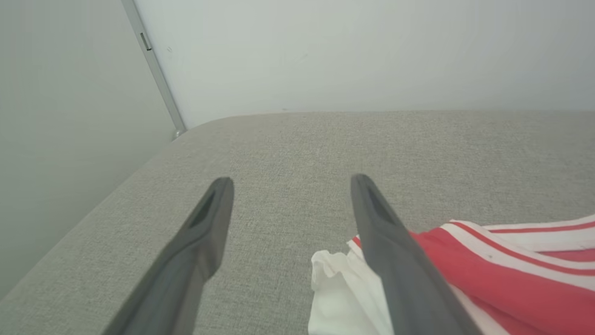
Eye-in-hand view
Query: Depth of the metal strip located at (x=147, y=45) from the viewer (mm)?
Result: ~645 millimetres
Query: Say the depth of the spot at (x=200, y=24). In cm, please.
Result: ~60.3 centimetres
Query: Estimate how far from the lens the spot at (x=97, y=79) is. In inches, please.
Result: ~21.4 inches
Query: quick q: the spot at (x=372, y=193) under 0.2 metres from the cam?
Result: Yep
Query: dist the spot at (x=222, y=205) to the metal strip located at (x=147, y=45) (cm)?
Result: ~68.7 centimetres
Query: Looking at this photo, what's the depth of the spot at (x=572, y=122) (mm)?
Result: ~319 millimetres
